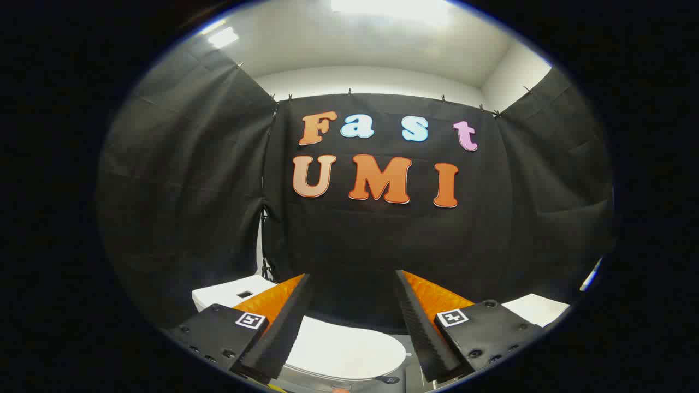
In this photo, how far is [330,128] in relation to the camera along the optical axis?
47.86 inches

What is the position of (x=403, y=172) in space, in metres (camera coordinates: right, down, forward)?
(0.306, -0.225, 1.089)

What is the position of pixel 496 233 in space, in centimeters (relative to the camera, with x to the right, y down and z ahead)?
(97.1, 23.3, 93.4)

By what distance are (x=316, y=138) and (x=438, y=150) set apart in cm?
87.7

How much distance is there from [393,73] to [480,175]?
4.298 ft

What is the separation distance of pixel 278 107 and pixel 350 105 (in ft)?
2.265

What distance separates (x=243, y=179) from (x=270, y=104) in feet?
2.726

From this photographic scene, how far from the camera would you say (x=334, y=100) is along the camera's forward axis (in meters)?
1.244

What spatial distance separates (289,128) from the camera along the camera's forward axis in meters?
1.269

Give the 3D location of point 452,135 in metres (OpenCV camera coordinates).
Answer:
(0.710, -0.569, 1.076)

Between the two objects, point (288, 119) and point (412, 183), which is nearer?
point (412, 183)

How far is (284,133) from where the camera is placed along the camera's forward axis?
50.30 inches

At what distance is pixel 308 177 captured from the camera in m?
1.200

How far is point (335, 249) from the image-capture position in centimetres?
111.7

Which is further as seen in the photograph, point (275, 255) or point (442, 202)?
point (275, 255)

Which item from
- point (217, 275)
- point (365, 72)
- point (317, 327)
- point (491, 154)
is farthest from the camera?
point (365, 72)

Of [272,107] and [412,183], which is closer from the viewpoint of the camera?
[412,183]

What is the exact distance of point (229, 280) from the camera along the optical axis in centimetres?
93.2

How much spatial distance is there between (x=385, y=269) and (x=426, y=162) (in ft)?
2.753

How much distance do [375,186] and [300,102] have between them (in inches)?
43.81

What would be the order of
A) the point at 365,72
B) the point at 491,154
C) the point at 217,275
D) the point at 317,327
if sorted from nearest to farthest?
the point at 317,327 < the point at 217,275 < the point at 491,154 < the point at 365,72

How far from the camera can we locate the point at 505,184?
3.141ft

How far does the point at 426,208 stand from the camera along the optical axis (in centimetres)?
104.8
